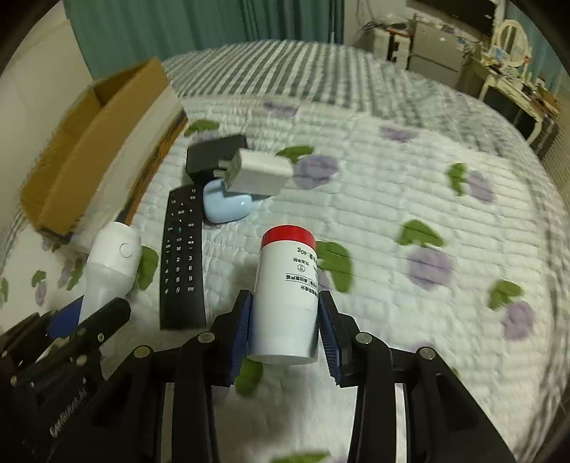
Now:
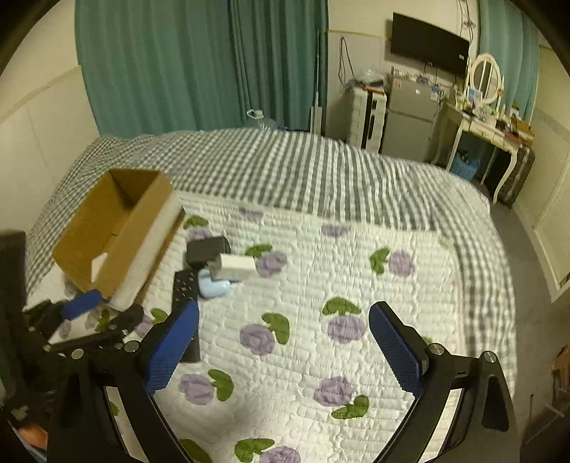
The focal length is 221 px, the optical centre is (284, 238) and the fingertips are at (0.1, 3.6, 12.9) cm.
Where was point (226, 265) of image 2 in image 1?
[248, 165]
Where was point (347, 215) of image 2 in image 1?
[406, 122]
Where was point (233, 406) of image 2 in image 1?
[264, 405]
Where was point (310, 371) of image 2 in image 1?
[387, 335]
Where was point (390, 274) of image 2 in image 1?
[471, 198]
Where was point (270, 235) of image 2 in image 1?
[309, 136]
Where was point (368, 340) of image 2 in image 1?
[456, 286]
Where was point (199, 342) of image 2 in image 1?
[204, 295]
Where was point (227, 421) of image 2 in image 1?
[257, 430]
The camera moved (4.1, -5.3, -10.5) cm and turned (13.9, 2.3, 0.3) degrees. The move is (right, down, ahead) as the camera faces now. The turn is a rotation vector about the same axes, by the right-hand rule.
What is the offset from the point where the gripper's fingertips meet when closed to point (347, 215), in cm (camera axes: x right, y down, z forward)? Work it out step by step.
In image 1: (406, 122)
Lens distortion: too large to triangulate
Depth ≈ 36.3 cm
Right of the camera ≈ 10.7 cm
Down from the camera ≈ -4.0 cm
From the fingertips = (right, down, depth) - fingertips = (10.7, -4.0, 36.3) - (0.1, 3.6, 12.9) = (10.6, -7.6, 23.4) cm
Between the fingers? no
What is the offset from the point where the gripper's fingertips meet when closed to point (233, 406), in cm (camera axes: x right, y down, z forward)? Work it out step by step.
In image 1: (264, 405)
Lens distortion: too large to triangulate
Depth ≈ 19.2 cm
Right of the camera ≈ -5.8 cm
Down from the camera ≈ 19.1 cm
From the fingertips = (right, down, depth) - fingertips = (-5.8, 19.1, 19.2) - (0.1, 3.6, 12.9) = (-5.9, 15.5, 6.3) cm
Between the fingers? no
